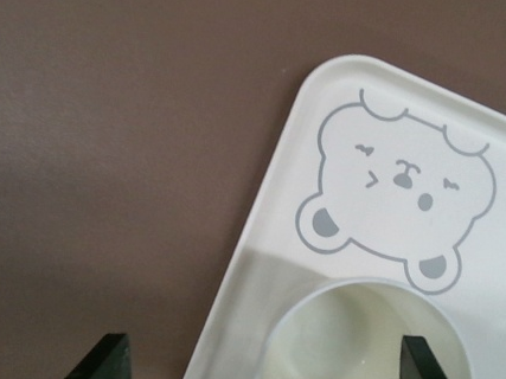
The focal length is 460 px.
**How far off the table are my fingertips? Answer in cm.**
The tips are 7.0 cm up.

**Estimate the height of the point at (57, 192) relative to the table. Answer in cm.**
Its height is 0.0 cm.

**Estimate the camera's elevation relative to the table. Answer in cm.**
The camera is at 23.9 cm.

